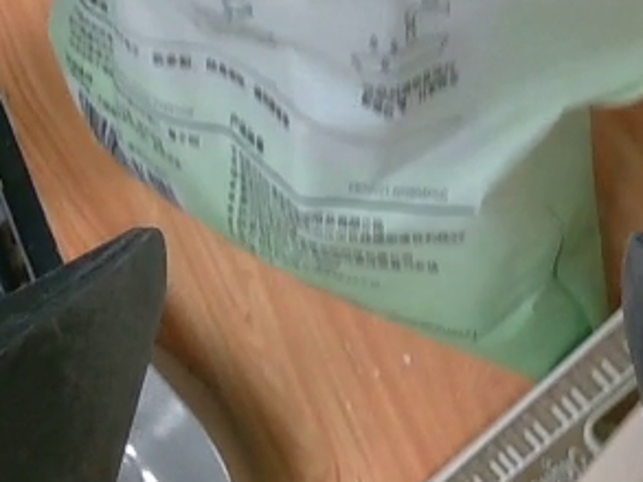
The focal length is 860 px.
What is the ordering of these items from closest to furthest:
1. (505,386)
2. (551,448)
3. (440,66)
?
(440,66), (551,448), (505,386)

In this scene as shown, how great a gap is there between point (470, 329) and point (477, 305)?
0.46 inches

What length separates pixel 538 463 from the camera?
1.002 ft

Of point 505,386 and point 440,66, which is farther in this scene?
point 505,386

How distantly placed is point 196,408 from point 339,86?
19.0 cm

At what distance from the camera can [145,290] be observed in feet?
0.480

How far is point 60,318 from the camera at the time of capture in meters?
0.114

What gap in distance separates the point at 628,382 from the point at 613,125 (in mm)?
91

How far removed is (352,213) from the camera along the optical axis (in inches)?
9.12

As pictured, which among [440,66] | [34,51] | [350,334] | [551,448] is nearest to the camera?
[440,66]

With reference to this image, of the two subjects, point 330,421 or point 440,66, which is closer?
point 440,66

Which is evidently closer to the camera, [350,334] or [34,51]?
[350,334]

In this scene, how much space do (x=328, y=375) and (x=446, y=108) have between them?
0.589 feet

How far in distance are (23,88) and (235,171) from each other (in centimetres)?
22.8

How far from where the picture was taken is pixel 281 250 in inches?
10.13

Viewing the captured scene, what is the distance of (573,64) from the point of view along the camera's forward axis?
19.2 cm

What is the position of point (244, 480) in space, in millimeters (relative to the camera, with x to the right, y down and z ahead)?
(-28, 91, 346)

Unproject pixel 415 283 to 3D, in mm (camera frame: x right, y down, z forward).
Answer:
(27, 12, 245)

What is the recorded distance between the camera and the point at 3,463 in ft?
0.334

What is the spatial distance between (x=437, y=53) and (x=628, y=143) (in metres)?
0.136

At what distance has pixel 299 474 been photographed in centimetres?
36.9

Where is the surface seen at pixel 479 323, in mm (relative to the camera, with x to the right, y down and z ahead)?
(48, 25, 259)

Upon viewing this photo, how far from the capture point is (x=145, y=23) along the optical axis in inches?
9.35
